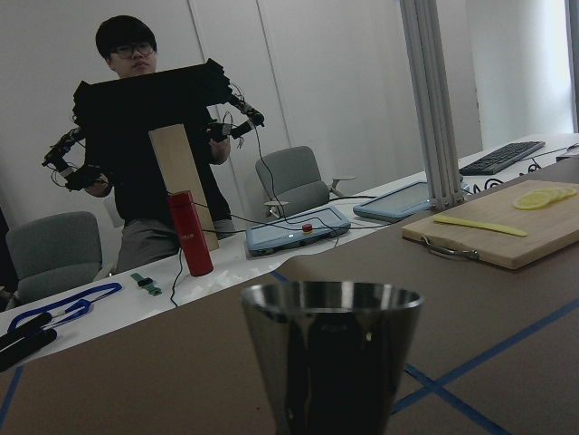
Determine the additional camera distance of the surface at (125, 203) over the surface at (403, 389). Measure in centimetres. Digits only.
122
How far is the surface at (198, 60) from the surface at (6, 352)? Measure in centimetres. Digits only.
204
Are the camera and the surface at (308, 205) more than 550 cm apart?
No.
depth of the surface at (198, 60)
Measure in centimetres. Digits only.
247
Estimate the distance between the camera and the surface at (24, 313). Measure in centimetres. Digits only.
110
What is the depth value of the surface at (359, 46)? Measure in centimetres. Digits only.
293
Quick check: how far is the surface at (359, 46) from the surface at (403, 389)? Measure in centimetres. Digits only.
291
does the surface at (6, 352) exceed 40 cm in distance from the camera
Yes.
